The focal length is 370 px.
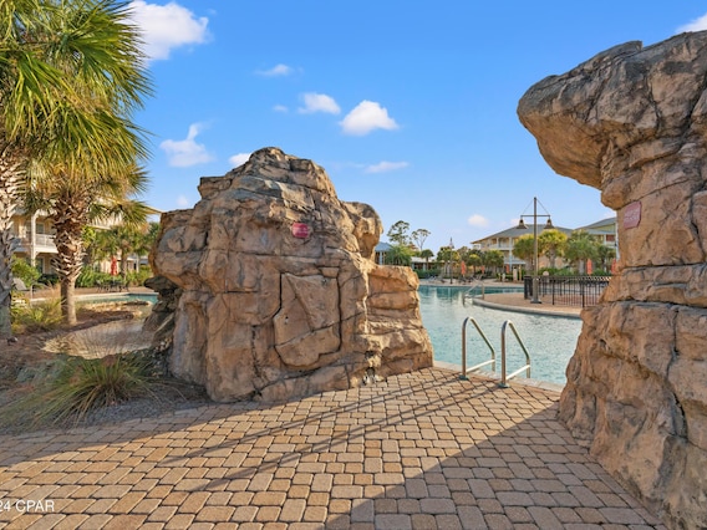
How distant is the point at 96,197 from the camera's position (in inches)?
446

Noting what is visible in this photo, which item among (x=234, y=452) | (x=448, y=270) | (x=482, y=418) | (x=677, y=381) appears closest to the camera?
(x=677, y=381)

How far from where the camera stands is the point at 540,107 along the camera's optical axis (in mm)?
3703

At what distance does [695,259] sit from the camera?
2616mm

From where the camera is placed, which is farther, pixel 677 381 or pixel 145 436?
pixel 145 436

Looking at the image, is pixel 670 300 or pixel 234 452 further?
pixel 234 452

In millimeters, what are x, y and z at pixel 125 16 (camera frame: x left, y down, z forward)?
(3441, -3748, 5723)

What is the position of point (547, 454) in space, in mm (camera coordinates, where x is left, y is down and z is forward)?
(-1755, 1719, 3305)

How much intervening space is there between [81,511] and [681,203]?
4.90 m

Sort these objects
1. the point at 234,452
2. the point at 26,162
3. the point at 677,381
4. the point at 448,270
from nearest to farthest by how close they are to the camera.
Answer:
the point at 677,381 → the point at 234,452 → the point at 26,162 → the point at 448,270

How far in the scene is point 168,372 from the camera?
17.7 feet

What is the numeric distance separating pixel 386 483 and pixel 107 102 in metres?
7.02

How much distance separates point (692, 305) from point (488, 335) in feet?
29.9

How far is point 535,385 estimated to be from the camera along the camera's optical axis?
5.27 meters

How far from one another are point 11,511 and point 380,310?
457cm

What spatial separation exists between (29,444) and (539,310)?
594 inches

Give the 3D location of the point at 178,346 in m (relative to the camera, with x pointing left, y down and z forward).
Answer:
(2.47, 1.16, 5.35)

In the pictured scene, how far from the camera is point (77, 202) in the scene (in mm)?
10832

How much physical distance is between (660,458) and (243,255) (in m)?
4.52

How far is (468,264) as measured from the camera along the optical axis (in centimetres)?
5238

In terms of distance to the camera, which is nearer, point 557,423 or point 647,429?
point 647,429

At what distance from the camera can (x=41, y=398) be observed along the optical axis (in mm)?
4412

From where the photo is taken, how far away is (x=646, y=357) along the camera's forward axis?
278 cm
